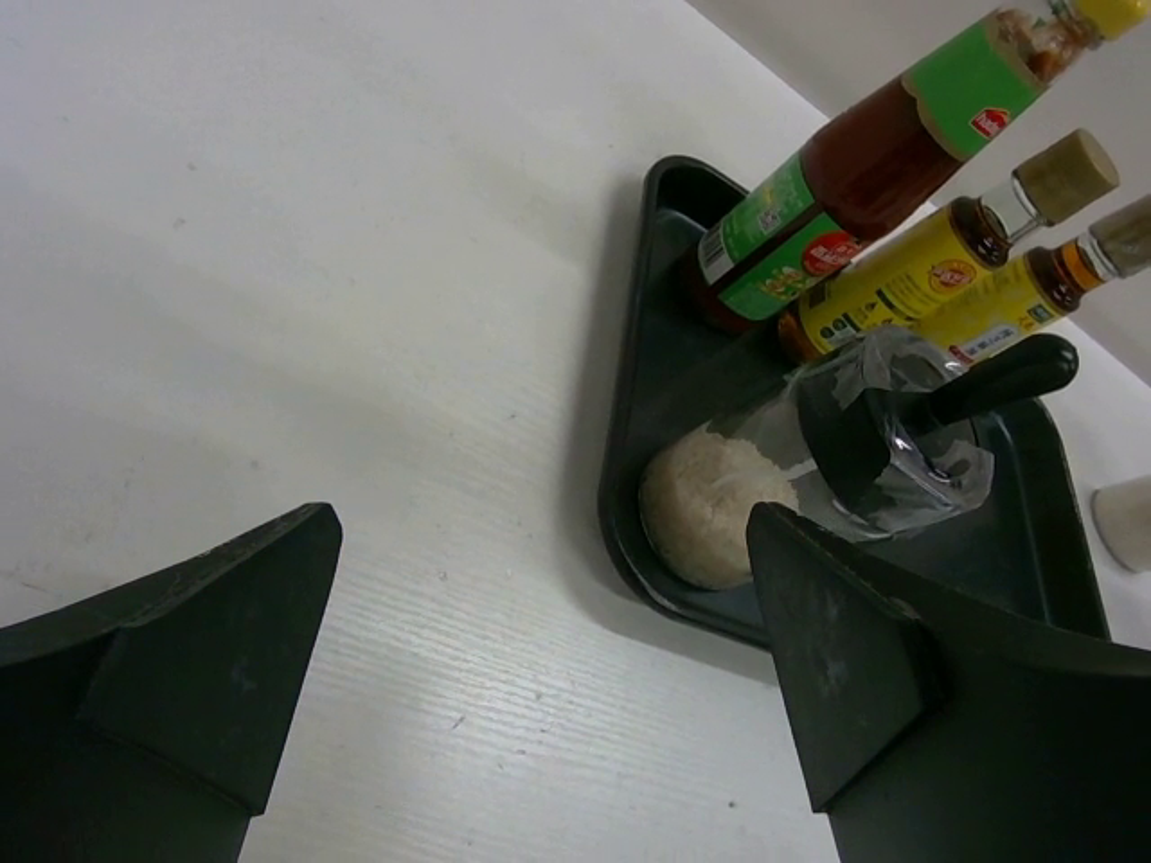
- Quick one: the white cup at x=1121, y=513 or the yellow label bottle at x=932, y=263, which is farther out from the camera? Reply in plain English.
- In terms of distance to the camera, between the yellow label bottle at x=932, y=263 and the white cup at x=1121, y=513 the larger belongs to the white cup.
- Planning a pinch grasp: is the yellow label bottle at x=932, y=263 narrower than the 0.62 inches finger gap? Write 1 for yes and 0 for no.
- 0
